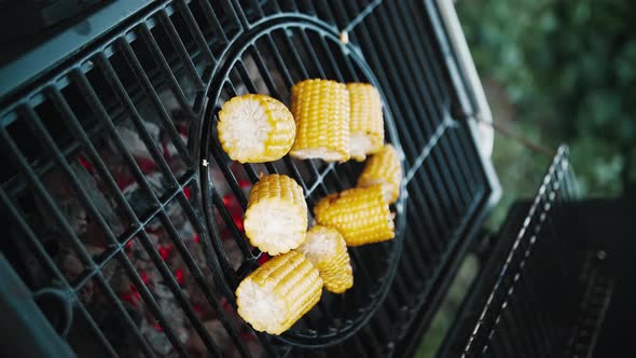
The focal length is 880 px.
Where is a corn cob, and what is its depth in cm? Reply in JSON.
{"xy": [279, 292], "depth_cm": 67.3}
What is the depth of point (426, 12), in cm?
92.0
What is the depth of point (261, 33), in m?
0.743
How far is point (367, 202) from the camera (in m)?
0.772
